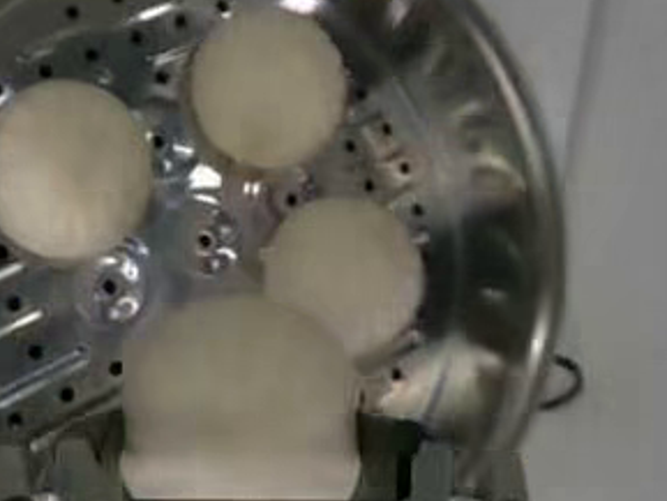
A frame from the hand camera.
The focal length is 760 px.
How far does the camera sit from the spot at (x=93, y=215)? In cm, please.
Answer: 29.2 cm.
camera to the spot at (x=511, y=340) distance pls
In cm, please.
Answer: 34.9 cm.
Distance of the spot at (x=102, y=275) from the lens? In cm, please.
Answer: 33.1 cm.
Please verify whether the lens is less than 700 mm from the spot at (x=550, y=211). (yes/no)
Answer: Yes.
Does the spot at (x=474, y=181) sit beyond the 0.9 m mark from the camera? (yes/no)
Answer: No.
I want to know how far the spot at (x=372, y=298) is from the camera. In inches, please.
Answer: 13.2 in.
